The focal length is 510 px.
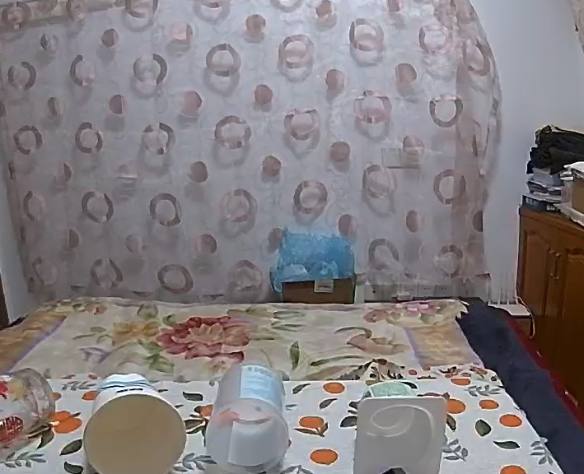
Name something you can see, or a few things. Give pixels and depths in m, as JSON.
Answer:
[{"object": "floral blanket", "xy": [233, 340], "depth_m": 1.321}, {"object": "white square-based cup", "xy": [398, 434], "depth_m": 0.320}, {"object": "translucent plastic cup", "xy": [249, 418], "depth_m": 0.333}, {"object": "paper cup", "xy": [134, 434], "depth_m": 0.310}]

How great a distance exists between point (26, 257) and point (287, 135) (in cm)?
139.6

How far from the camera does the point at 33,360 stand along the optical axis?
1.08m

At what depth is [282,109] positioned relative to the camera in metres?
2.20

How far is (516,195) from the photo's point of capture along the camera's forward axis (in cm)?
225.3

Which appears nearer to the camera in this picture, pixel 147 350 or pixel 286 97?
pixel 147 350

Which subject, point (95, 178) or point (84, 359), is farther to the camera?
point (95, 178)

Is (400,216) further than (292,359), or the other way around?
(400,216)

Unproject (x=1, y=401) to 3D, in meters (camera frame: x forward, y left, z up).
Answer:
(0.334, 0.226, -0.125)

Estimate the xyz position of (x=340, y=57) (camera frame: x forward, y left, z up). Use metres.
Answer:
(2.155, -0.246, 0.796)

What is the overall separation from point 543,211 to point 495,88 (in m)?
0.57

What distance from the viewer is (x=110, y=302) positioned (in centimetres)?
157.7

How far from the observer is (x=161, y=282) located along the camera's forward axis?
90.80 inches

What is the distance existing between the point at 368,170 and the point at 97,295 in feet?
4.59

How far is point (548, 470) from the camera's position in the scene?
32.0cm

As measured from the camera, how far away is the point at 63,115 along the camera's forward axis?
85.39 inches

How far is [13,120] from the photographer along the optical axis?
2.15 m

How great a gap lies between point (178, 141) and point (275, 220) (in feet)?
1.83
